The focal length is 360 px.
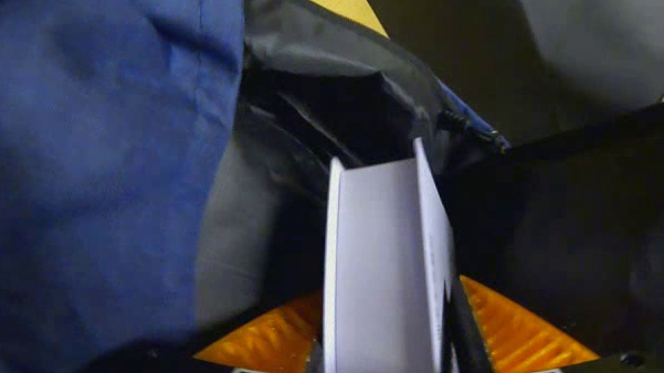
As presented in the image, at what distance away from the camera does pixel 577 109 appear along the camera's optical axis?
15.51 inches

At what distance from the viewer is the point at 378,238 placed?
0.376 ft

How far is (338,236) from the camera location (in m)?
0.121

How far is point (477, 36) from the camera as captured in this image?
14.63 inches

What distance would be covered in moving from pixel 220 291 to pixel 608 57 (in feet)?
1.647

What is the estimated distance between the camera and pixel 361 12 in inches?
14.36

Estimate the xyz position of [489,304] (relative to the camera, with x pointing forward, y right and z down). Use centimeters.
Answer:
(11.4, 5.6, 5.2)

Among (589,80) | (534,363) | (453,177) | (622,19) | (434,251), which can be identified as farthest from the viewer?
(589,80)

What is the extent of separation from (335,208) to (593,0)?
1.409 feet

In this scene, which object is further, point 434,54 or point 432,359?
point 434,54

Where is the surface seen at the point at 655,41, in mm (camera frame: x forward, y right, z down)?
(272, 420, -209)

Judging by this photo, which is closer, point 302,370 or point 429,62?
point 302,370

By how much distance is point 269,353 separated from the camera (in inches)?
3.83

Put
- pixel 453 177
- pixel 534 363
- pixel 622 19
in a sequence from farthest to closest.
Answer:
pixel 622 19 > pixel 453 177 > pixel 534 363

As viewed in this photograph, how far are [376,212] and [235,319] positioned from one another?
3.19 inches

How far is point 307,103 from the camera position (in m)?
0.165

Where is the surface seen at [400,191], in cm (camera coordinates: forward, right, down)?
(12.0, 2.4, 0.2)

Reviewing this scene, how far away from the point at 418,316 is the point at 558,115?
18.19 inches

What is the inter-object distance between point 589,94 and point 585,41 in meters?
0.091

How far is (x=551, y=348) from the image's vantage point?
0.257 feet

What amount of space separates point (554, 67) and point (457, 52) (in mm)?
134

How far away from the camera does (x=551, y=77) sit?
375 mm

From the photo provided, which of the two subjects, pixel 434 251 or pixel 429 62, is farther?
pixel 429 62
